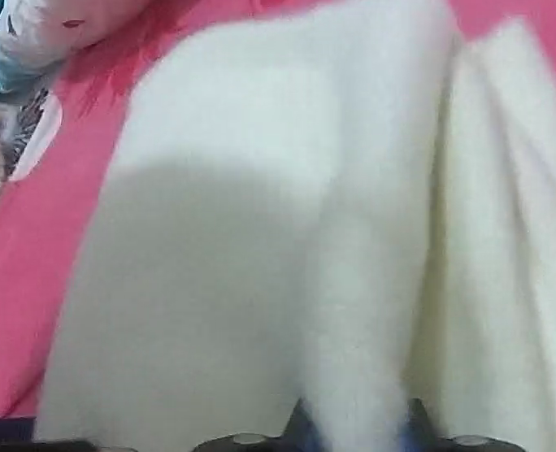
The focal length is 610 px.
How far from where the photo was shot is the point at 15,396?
1.123 feet

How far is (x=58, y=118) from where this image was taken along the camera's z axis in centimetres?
53.6

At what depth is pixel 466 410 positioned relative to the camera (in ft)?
0.42

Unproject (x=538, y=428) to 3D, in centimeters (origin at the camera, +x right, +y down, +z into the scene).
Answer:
(5.7, 4.5, 12.1)

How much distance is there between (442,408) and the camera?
132mm

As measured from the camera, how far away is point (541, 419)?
0.12m

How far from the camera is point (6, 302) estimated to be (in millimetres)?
420

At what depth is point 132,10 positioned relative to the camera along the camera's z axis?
477mm

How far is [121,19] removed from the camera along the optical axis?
0.48 metres

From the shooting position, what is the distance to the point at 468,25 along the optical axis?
0.886ft
